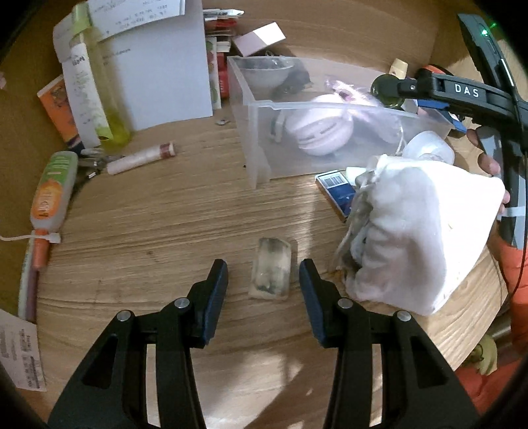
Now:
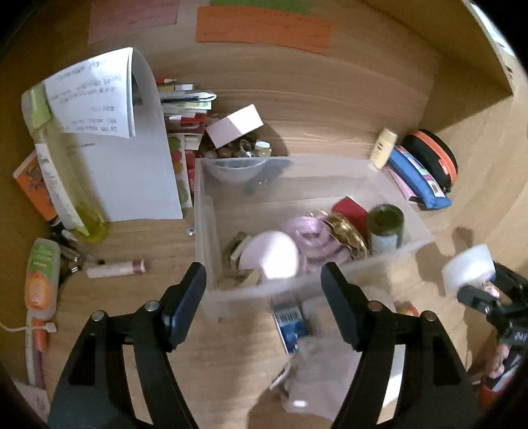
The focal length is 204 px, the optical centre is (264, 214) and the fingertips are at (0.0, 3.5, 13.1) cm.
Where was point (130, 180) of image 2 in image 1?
[163, 78]
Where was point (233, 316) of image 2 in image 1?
[273, 181]
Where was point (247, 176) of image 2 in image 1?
[275, 80]
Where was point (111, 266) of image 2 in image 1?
[136, 153]
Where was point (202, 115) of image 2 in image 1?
[234, 21]
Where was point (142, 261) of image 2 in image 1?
[170, 144]
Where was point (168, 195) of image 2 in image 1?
[200, 89]
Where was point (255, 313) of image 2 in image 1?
[298, 178]
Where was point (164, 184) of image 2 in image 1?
[198, 78]
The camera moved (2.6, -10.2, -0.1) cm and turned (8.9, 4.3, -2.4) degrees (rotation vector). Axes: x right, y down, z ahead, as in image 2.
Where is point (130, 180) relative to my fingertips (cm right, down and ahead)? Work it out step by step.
Match in image 1: (163, 78)
Lens distortion: too large to triangulate
Depth by eye ≈ 20.1 cm
Right of the camera ≈ -15.8 cm
Down from the camera ≈ -4.0 cm
Offset = (right, down, depth) - fingertips = (-15.8, -4.0, 20.1) - (0.0, 3.5, 13.1) = (-15.8, -7.5, 7.0) cm
Would closing now pinch that exact spot? no
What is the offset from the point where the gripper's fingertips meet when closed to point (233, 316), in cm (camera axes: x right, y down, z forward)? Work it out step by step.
Match in image 1: (273, 181)
Lens distortion: too large to triangulate
Depth by eye ≈ 18.2 cm
Right of the camera ≈ -3.1 cm
Down from the camera ≈ 10.2 cm
Offset = (right, down, depth) - fingertips = (-3.1, 10.2, 18.2) - (0.0, 3.5, 13.1) = (-3.1, 6.7, 5.1) cm
Would closing now pinch that exact spot? no
